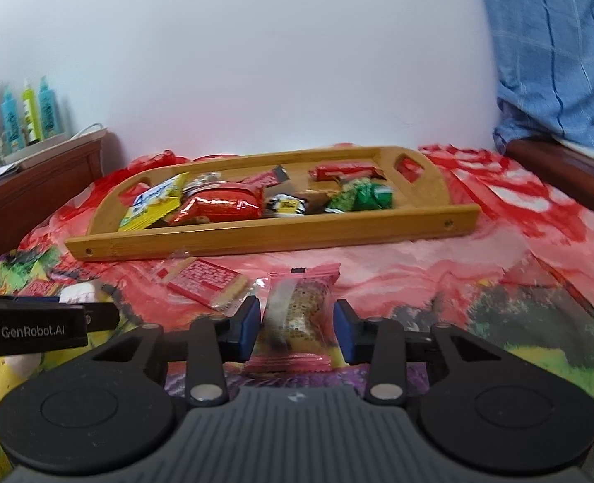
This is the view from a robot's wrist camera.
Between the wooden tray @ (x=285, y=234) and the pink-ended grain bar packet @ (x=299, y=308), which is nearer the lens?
The pink-ended grain bar packet.
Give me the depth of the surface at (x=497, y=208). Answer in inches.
~10.5 in.
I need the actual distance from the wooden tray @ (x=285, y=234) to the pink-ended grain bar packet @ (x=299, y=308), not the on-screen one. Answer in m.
~0.102 m.
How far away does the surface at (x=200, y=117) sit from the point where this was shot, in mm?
~645 mm.
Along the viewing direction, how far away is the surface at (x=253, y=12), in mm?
~522 mm.
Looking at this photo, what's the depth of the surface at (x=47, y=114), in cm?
~56.4 cm.
